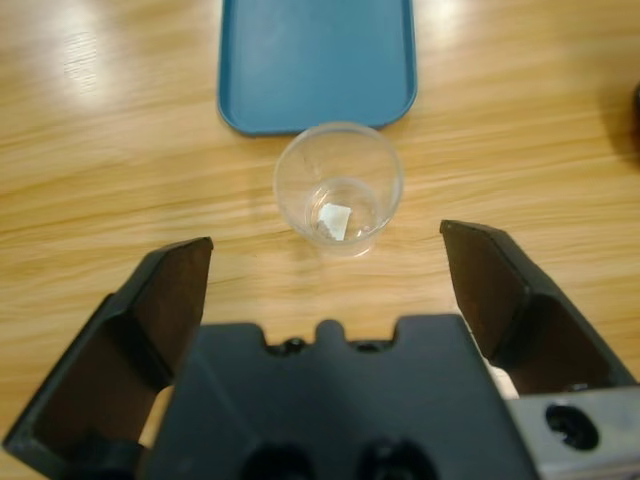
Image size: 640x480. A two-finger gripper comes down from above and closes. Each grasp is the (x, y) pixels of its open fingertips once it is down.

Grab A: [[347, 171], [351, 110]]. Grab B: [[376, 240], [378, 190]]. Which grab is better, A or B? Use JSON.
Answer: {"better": "A", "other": "too_narrow"}

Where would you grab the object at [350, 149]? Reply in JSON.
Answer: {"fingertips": [[280, 142], [336, 180]]}

